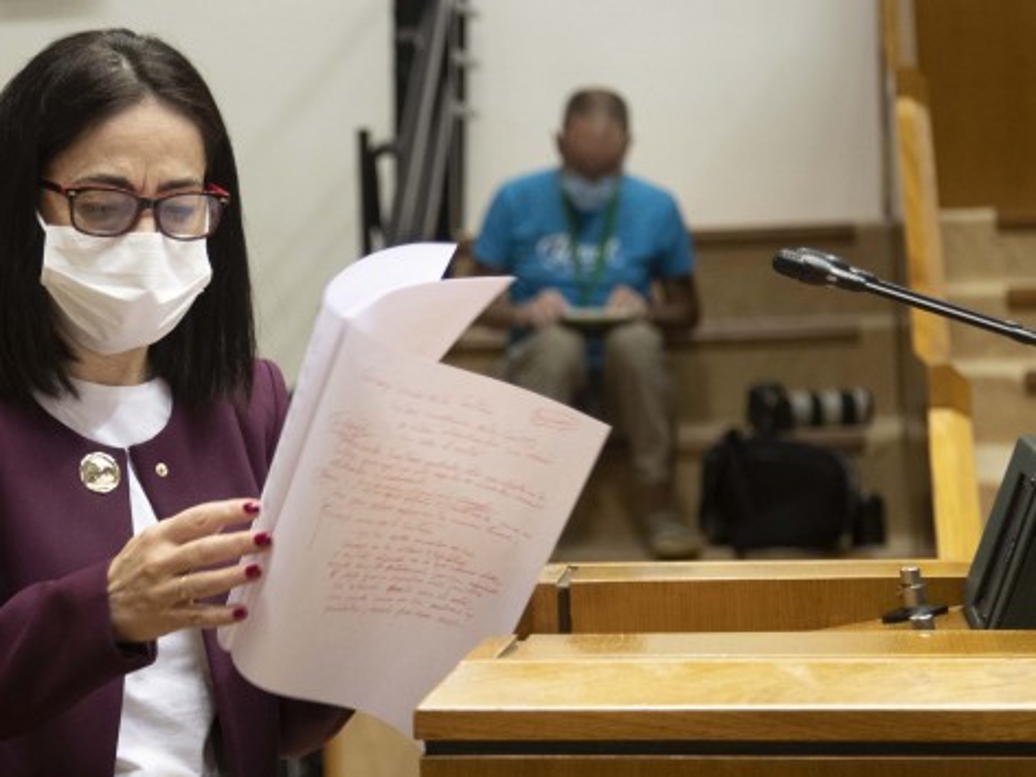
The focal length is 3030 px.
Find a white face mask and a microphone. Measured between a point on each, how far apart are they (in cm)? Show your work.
White face mask: pixel (121, 286), depth ≈ 230.7 cm
Microphone: pixel (817, 268), depth ≈ 230.9 cm
Difference across the image ≈ 53.1 cm
Depth difference = 230.9 - 230.7 = 0.2 cm
Total distance = √(difference across the image² + depth difference²) = √(53.1² + 0.2²) = 53.1 cm
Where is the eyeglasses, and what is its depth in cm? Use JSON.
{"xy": [130, 207], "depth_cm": 230.6}
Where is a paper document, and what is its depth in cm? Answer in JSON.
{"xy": [400, 494], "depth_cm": 212.0}
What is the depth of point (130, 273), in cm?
231.2
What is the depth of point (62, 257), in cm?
232.2
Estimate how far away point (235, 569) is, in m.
2.078
